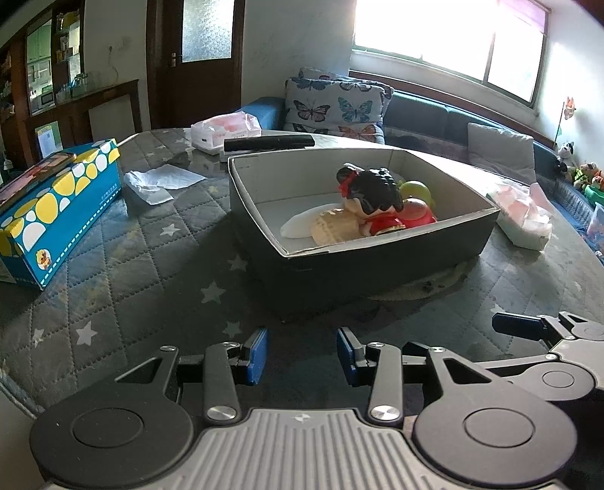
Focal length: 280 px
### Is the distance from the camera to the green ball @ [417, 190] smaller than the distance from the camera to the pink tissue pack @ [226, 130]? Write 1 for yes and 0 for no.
1

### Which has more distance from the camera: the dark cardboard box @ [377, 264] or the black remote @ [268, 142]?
the black remote

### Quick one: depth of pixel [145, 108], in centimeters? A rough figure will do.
186 centimeters

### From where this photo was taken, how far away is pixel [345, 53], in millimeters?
1522 millimeters

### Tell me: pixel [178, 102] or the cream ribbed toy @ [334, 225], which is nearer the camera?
the cream ribbed toy @ [334, 225]

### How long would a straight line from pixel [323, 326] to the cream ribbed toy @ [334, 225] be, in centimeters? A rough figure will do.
9 centimeters

